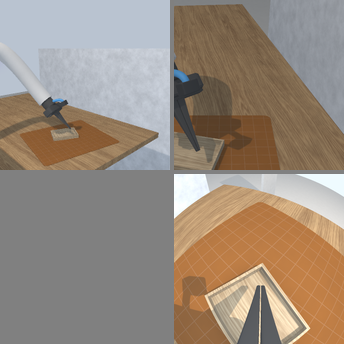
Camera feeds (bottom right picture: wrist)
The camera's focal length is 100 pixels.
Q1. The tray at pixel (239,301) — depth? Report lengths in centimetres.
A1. 13.9 centimetres

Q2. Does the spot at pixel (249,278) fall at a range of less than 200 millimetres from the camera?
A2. yep

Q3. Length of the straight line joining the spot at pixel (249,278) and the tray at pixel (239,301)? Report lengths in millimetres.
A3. 38 millimetres

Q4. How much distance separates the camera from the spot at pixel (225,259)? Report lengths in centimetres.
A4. 17.3 centimetres

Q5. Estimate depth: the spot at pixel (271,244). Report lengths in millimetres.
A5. 191 millimetres

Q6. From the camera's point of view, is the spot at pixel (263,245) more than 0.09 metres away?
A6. yep

